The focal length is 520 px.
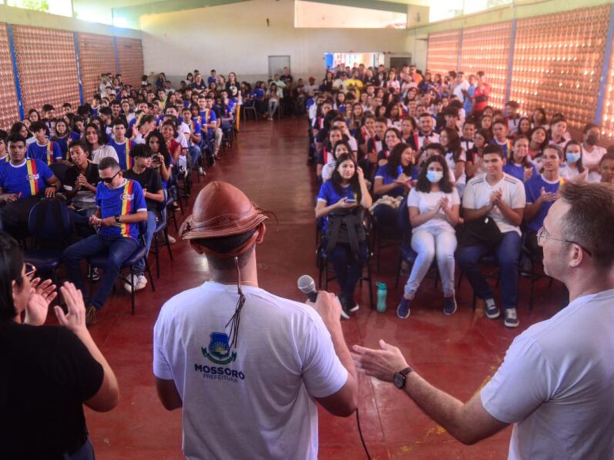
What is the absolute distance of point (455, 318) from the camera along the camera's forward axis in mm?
4569

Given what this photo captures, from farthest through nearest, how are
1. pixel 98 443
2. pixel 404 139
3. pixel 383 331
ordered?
1. pixel 404 139
2. pixel 383 331
3. pixel 98 443

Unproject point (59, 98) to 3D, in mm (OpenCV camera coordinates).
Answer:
(-6056, -3235, 12527)

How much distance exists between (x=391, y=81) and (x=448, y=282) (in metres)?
12.4

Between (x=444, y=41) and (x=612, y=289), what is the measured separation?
1770 centimetres

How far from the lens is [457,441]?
308 centimetres

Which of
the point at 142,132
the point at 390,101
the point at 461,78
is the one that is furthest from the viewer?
the point at 461,78

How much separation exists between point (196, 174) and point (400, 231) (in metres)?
6.12

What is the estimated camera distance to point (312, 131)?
1136 centimetres

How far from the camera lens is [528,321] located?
452 centimetres

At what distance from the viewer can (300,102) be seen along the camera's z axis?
2048cm

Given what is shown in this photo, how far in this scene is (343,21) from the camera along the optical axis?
25.4 m

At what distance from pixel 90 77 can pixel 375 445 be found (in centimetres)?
1492

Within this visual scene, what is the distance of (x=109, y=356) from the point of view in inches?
157

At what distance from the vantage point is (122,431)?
3.16 meters

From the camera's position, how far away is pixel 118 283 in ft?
17.5

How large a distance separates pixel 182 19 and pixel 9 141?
714 inches

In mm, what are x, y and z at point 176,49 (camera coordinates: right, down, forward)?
(-5545, -7688, 21884)

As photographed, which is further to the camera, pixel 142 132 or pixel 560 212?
pixel 142 132

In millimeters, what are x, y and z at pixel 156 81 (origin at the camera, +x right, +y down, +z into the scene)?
(-6403, -6317, 21771)

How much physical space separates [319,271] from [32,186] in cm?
326

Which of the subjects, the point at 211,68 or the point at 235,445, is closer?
the point at 235,445

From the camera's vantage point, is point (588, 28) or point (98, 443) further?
point (588, 28)
